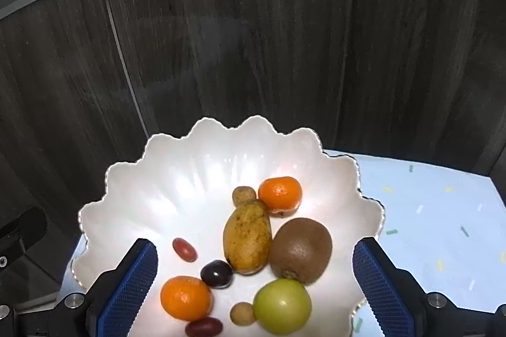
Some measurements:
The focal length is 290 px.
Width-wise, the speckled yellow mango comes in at 4.7 cm.
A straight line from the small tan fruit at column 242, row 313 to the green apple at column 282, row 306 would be 4.1 cm long.
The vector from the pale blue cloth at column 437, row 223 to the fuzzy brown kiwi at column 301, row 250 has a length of 19.1 cm.
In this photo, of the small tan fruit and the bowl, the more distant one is the bowl.
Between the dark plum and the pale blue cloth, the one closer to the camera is the dark plum.
